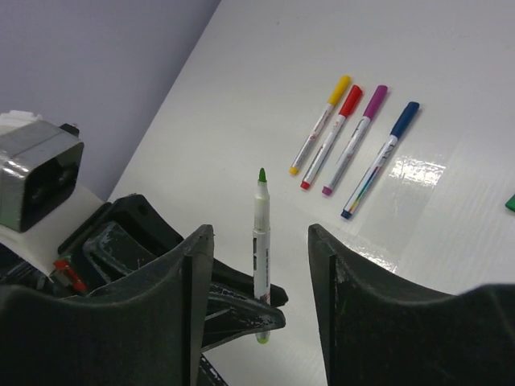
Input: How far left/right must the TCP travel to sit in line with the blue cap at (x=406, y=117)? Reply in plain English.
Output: Approximately 6 inches right.
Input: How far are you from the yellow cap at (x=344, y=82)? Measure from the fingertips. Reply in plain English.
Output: 12 inches away.
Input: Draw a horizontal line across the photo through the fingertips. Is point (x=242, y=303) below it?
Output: Yes.
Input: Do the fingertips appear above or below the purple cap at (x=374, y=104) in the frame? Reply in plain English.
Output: The fingertips appear below the purple cap at (x=374, y=104) in the frame.
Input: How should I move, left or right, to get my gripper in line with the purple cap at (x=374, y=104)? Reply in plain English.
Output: Pretty sure it's right.
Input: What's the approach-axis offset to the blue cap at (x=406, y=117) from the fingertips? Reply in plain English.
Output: Still 7 inches.
